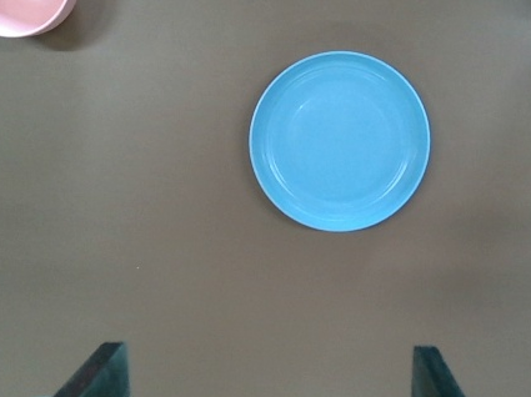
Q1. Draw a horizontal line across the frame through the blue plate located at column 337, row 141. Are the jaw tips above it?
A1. no

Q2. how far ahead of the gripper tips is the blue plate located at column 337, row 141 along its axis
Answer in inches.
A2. around 15.5 in

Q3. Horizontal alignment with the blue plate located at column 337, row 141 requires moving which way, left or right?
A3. right

